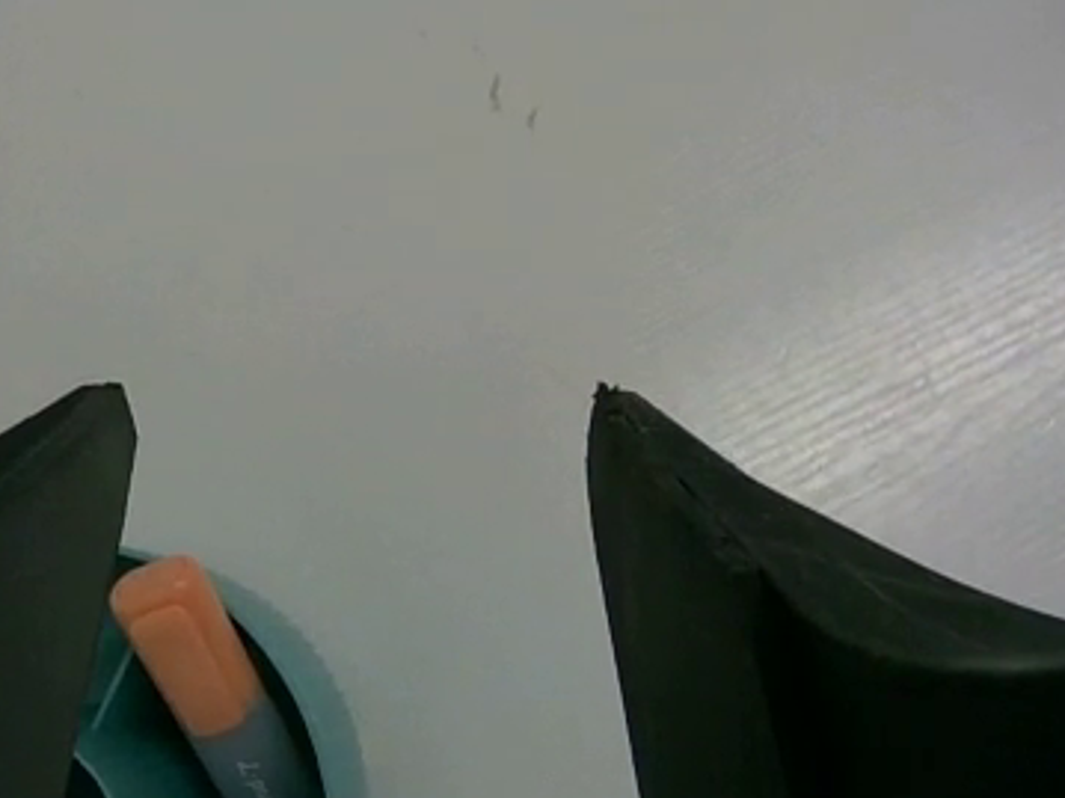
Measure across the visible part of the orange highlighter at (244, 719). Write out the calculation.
Real size ≈ 2.3 cm
Edges: (192, 749), (275, 703)
Apparent size = √((275 - 192)² + (749 - 703)²) = 95 px
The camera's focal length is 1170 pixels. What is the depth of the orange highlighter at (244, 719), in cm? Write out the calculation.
Depth = focal length × real size / apparent size = 1170 × 2.3 / 95 = 28.3 cm
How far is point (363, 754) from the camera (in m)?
0.364
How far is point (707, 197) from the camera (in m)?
0.404
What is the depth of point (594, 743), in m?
0.357
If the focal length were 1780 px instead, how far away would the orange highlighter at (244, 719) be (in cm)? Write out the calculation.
Depth = focal length × real size / apparent size = 1780 × 2.3 / 95 = 43.1 cm
